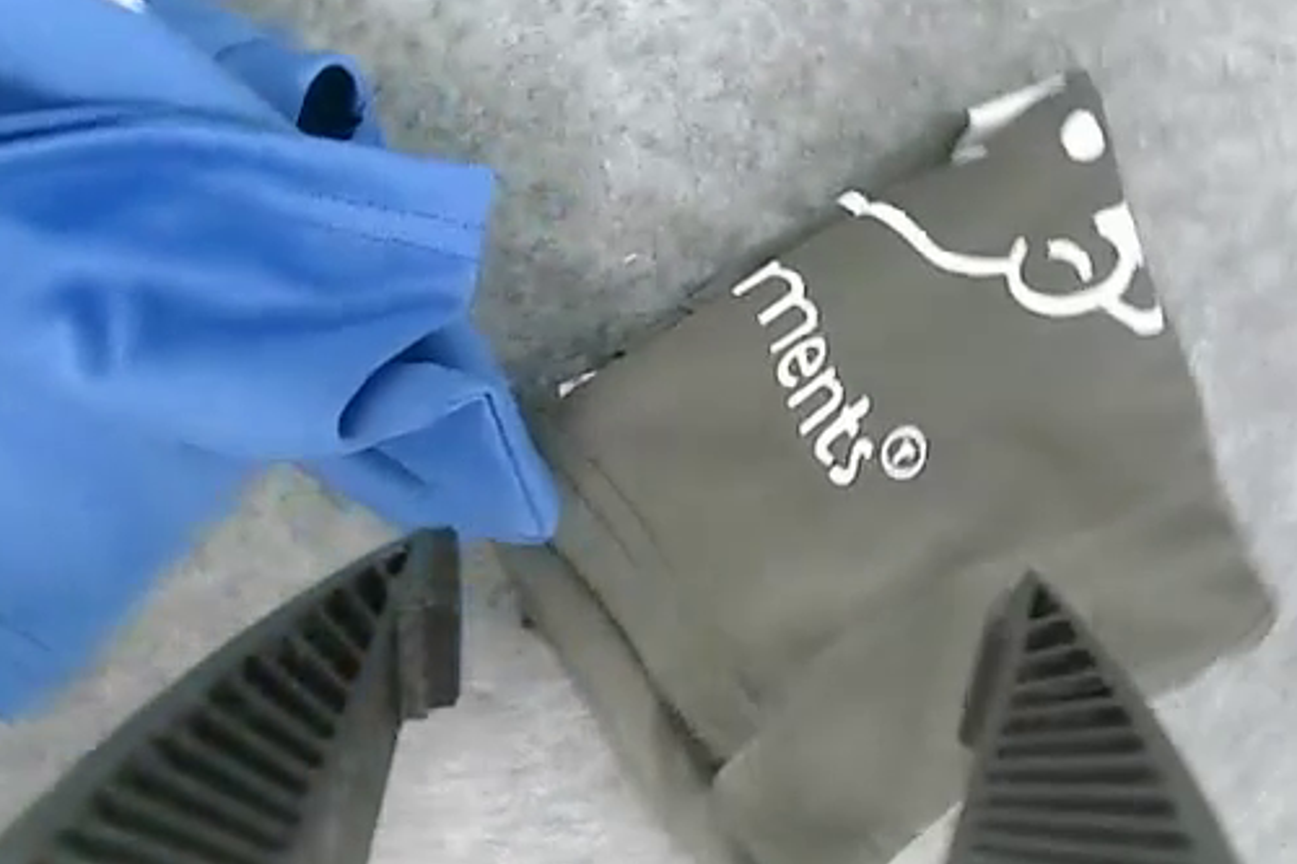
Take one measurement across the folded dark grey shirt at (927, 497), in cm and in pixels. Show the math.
Actual size ≈ 17.0 cm
Edge pixels: (601, 725), (1174, 325)
Size in the image = √((1174 - 601)² + (725 - 325)²) = 699 px
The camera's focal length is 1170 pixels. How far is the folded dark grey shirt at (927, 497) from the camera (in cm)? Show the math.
Depth = focal length · actual size / size in the image = 1170 · 17.0 / 699 = 28.5 cm
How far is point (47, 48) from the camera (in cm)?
19.1
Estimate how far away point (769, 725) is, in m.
0.278
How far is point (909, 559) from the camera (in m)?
0.291
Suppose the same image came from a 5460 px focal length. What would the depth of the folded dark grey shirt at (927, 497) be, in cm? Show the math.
Depth = focal length · actual size / size in the image = 5460 · 17.0 / 699 = 132.8 cm
